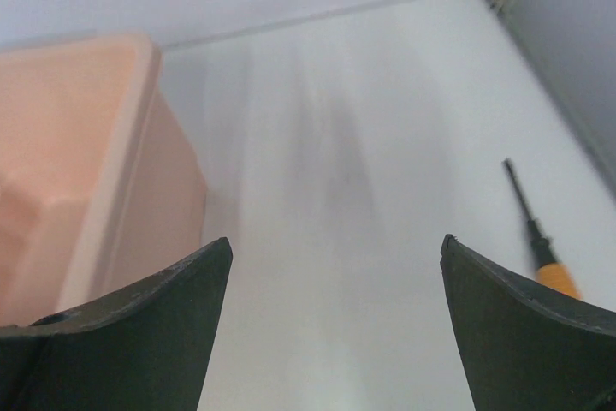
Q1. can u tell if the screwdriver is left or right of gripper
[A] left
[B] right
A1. [B]

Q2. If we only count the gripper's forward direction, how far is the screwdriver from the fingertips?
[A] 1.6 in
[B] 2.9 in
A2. [A]

